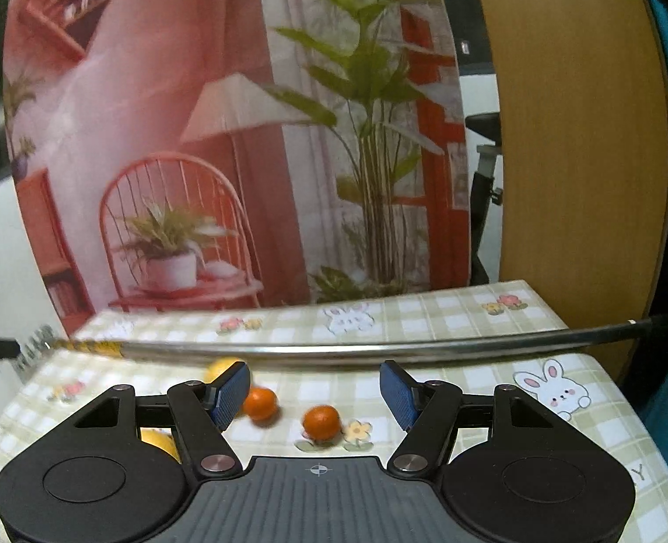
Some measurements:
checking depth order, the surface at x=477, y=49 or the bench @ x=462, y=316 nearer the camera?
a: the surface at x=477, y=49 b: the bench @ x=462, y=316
b
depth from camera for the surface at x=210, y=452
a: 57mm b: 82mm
a
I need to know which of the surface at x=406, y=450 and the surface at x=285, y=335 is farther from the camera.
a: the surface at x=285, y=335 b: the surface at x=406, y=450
a
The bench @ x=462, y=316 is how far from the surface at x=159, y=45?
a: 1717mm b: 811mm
b
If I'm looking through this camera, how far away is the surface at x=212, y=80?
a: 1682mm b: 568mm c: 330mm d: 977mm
b
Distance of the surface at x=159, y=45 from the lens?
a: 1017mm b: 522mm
b
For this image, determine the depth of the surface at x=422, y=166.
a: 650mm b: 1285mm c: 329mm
a
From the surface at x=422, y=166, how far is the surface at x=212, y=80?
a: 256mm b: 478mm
b
